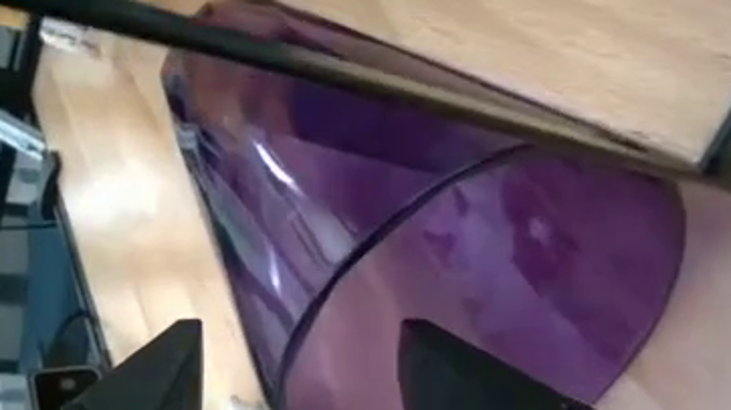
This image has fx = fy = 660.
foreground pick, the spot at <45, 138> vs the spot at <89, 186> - the spot at <89, 186>
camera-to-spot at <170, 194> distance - 367 mm
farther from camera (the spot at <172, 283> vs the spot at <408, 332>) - the spot at <172, 283>
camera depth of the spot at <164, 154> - 383 mm
